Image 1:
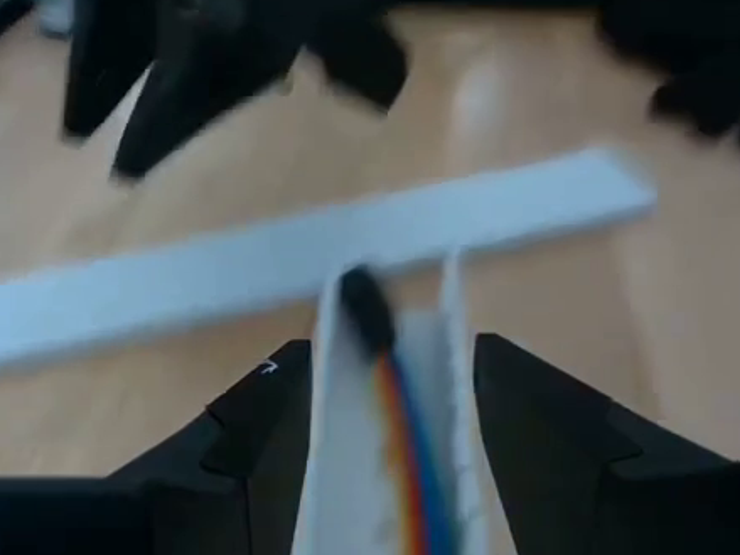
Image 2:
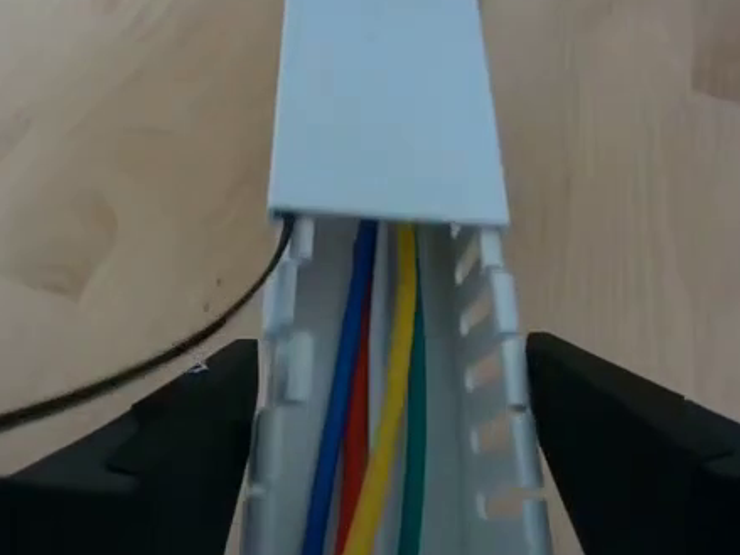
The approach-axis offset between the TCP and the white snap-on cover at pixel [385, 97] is 2.2 cm.
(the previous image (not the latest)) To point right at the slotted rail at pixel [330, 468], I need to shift 1.3 cm to the left and 8.5 cm down.
